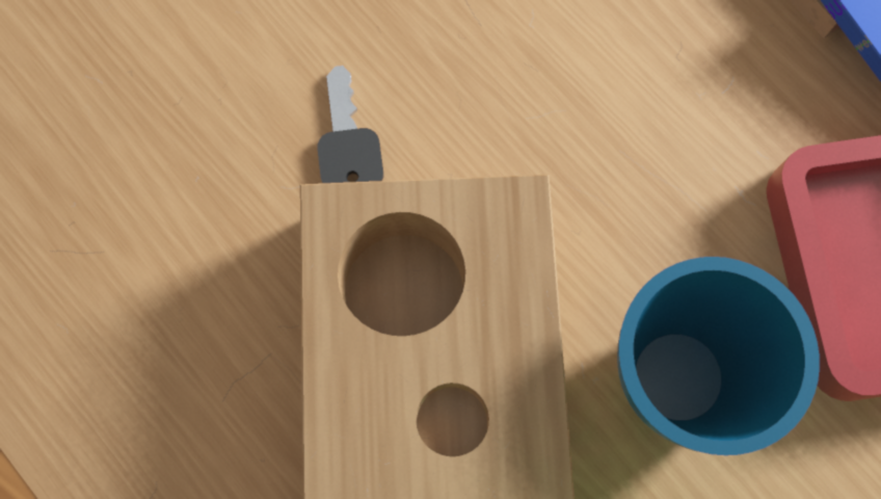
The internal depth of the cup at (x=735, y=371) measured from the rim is 44 mm.
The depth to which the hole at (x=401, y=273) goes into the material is 24 mm.
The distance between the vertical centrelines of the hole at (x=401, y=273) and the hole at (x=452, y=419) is 43 mm.
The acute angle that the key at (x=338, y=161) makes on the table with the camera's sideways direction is 82°.
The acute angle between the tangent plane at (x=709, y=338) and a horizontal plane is 75°.
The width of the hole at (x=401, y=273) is 36 mm.
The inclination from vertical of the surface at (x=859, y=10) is 81°.
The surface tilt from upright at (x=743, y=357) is 14°.
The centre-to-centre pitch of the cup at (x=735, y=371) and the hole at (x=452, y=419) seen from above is 70 mm.
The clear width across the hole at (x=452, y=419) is 20 mm.
